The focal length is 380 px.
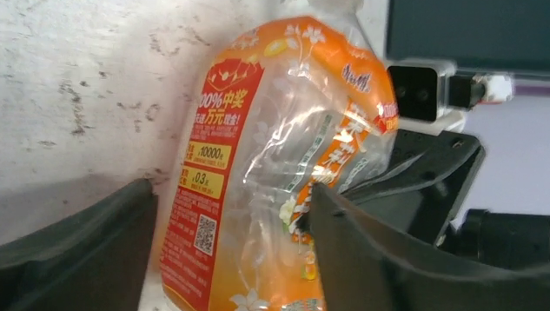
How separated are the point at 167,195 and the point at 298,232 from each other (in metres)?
0.072

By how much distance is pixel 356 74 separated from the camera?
17.8 cm

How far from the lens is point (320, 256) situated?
0.428 feet

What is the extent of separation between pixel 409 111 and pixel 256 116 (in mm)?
174

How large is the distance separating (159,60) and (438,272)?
0.149 metres

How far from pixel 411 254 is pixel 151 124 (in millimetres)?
133

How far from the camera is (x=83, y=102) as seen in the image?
14.3 centimetres

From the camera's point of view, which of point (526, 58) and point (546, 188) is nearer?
point (526, 58)

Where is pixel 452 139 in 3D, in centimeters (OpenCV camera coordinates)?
(10.5, -1.0, 23.2)

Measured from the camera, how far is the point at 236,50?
165 millimetres

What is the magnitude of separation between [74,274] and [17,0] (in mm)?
98

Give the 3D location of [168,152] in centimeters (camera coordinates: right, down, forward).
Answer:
(-5.5, -0.2, 18.8)

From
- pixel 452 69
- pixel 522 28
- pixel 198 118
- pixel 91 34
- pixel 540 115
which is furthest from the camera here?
pixel 540 115

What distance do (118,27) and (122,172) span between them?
0.063 metres

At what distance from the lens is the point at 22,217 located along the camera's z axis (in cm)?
13.0

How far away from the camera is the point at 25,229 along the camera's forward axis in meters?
0.131

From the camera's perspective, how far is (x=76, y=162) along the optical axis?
14.5 cm

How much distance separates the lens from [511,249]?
262mm

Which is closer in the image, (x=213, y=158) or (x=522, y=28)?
(x=213, y=158)

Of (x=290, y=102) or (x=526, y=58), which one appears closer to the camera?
(x=290, y=102)

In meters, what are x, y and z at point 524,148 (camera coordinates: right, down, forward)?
(0.436, -0.012, 0.693)

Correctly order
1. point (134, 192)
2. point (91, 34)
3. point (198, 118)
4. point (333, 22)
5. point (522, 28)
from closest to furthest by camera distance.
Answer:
point (134, 192)
point (91, 34)
point (198, 118)
point (333, 22)
point (522, 28)

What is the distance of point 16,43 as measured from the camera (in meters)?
0.118
